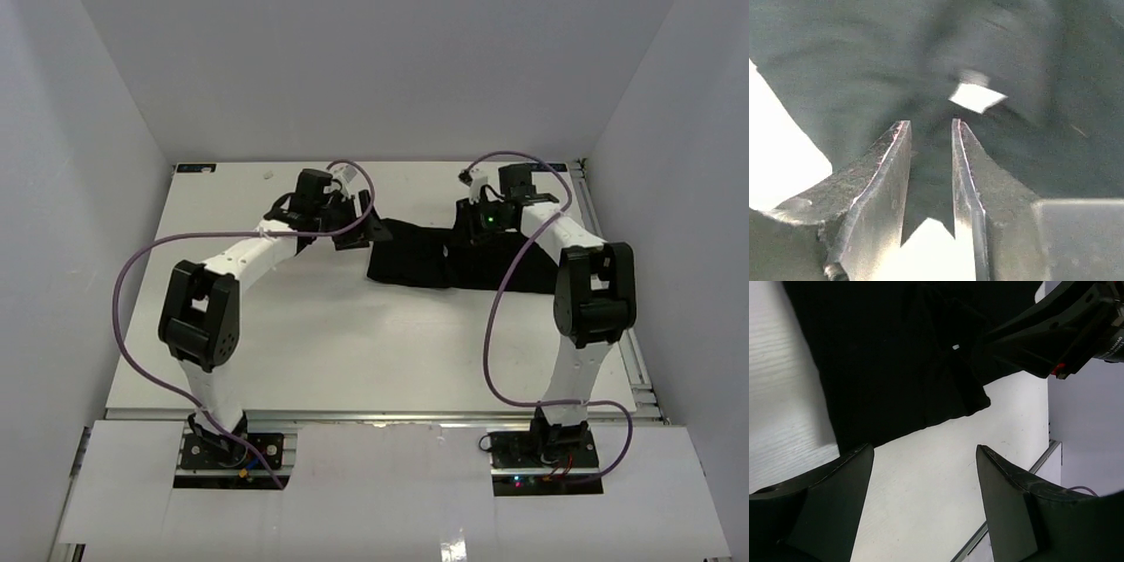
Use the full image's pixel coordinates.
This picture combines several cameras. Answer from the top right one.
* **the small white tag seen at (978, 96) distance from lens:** 19 centimeters.
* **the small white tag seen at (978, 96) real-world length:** 2 centimeters.
